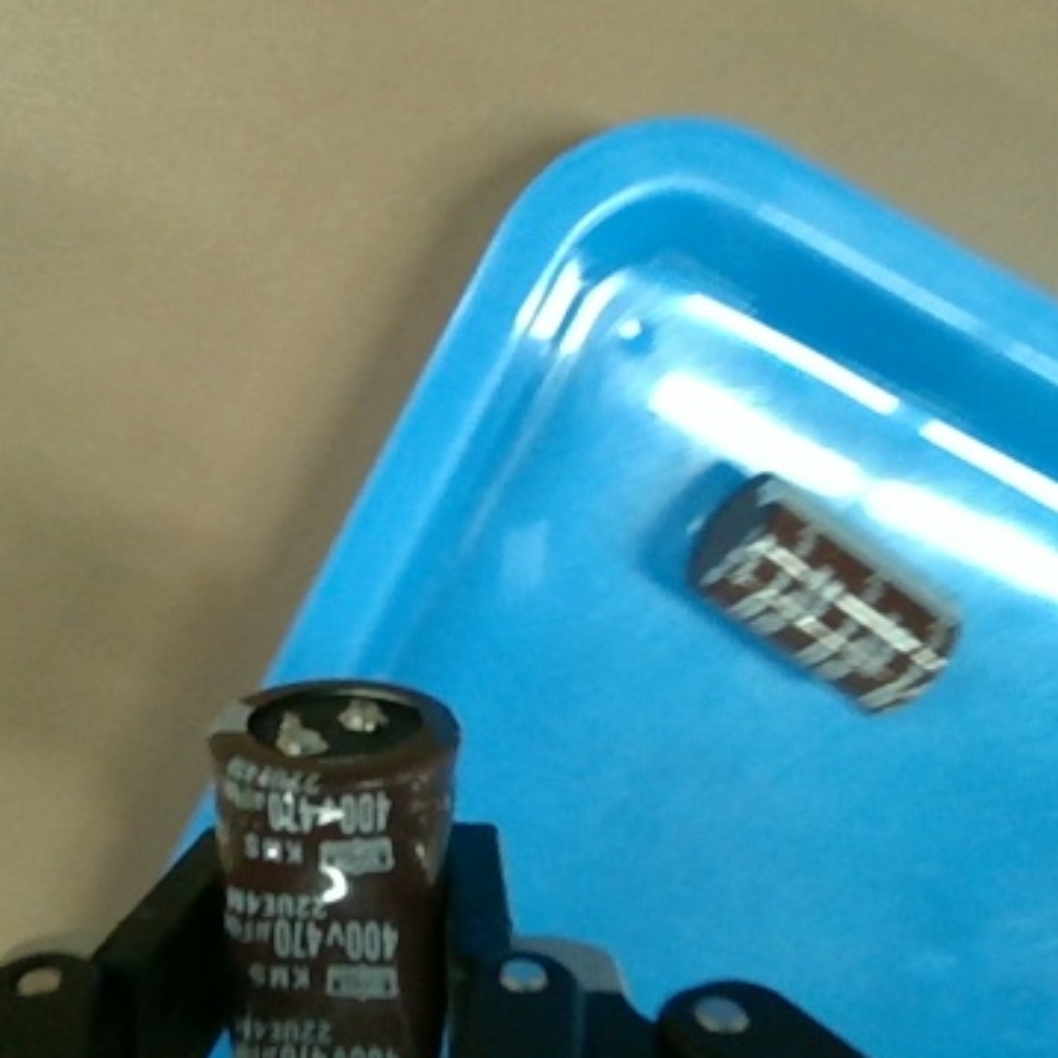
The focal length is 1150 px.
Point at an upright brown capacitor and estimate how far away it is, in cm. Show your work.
Position in the image: (334, 912)
Opposite edges: (228, 935), (440, 935)
Size in pixels = 440 - 228 = 212 px
Real size ≈ 2.4 cm
Distance from the camera = focal length × real size / size in pixels = 1150 × 2.4 / 212 = 13.0 cm
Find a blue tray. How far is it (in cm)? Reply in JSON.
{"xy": [991, 808], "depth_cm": 25.4}
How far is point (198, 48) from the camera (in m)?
0.230
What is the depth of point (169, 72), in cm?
23.0
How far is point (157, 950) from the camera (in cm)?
12.4
